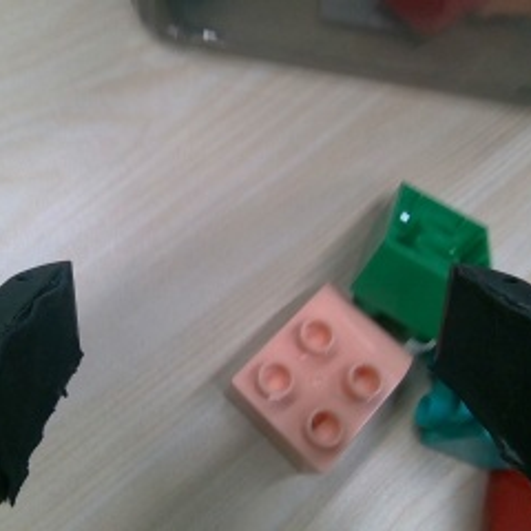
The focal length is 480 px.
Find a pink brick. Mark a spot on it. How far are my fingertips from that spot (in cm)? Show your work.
Where the fingertips would meet: at (260, 293), depth ≈ 11.2 cm
Pink brick: at (313, 386), depth ≈ 12.3 cm
Forward = object depth − fingertip depth = 12.3 − 11.2 = 1.1 cm
Right of the fingertips ≈ 1.5 cm
Down from the fingertips ≈ 2.5 cm
Distance = √(forward² + right² + down²) = √(1.1² + 1.5² + 2.5²) = 3.1 cm
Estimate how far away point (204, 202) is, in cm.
16.3
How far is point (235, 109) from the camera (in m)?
0.180
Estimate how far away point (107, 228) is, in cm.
15.6
